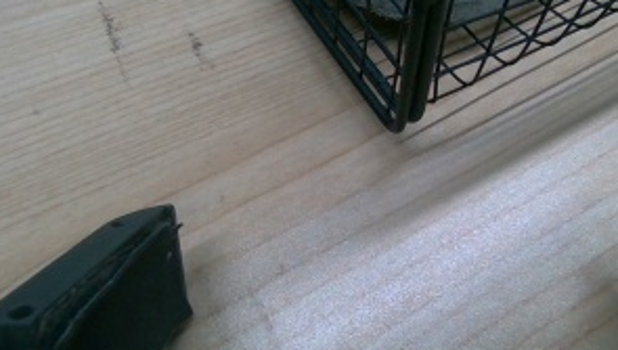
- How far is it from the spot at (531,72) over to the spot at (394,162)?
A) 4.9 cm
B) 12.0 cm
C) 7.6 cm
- A
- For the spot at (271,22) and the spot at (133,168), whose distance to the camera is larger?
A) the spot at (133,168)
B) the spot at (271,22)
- B
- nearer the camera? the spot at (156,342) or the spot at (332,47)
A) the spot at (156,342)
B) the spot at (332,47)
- A
